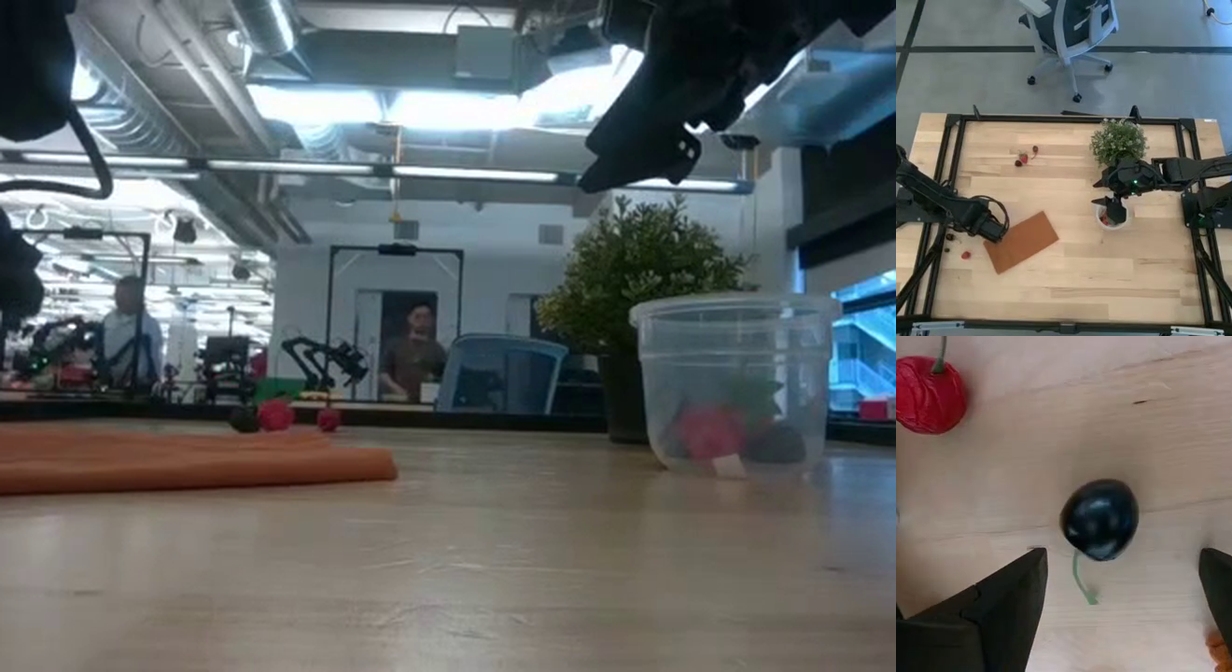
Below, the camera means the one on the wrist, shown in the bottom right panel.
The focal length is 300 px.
gripper move toward the dark berry at pixel (x=1100, y=519) ... 1 cm to the left, 2 cm up, 1 cm back.
